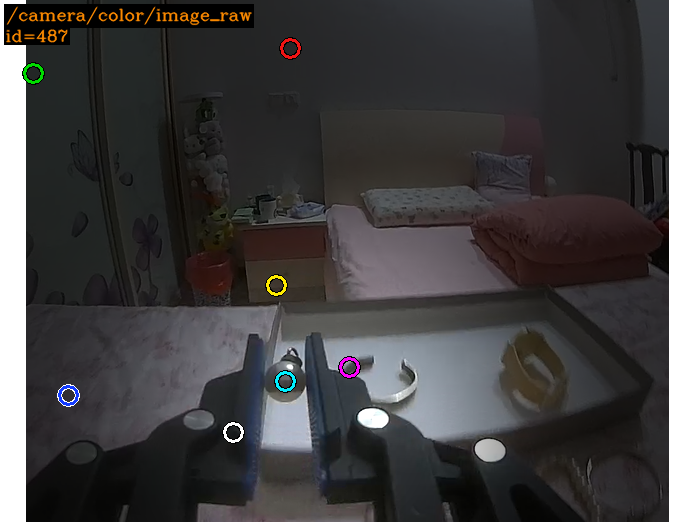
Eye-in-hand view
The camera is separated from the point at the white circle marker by 7.2 cm.
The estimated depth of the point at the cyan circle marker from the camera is 11.9 cm.
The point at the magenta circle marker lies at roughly 33.9 cm from the camera.
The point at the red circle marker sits 200.9 cm from the camera.
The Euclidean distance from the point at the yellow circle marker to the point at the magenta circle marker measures 178.4 cm.
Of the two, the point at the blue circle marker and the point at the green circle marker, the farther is the point at the green circle marker.
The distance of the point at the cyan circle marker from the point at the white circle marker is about 4.7 cm.
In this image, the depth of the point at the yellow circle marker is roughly 207.9 cm.
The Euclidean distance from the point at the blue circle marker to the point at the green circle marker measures 111.2 cm.
